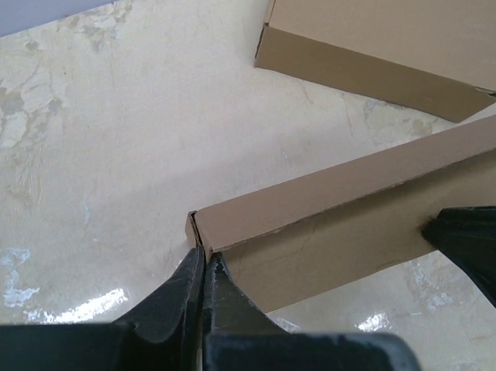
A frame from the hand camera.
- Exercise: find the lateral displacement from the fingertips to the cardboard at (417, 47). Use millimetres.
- The TCP must translate sideways to align with the cardboard at (417, 47), by 213 millimeters right.
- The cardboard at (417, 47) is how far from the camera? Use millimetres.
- The image puts the cardboard at (417, 47) at a depth of 361 millimeters.
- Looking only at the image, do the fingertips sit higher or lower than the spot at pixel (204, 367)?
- The fingertips are higher in the image.
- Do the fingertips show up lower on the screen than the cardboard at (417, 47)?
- Yes.
